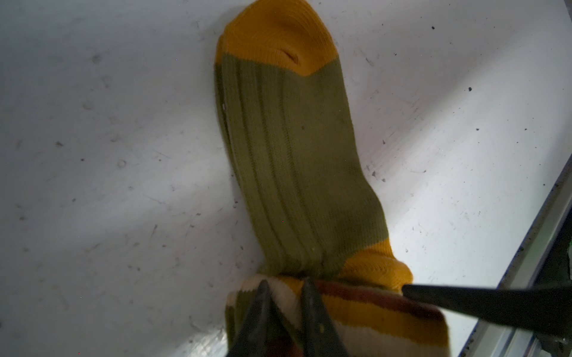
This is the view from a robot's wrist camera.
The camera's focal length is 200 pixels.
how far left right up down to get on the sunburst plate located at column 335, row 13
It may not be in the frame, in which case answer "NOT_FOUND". NOT_FOUND
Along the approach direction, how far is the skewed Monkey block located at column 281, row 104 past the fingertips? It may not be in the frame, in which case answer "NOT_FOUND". NOT_FOUND
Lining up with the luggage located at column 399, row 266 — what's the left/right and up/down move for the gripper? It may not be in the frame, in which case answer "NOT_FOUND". NOT_FOUND
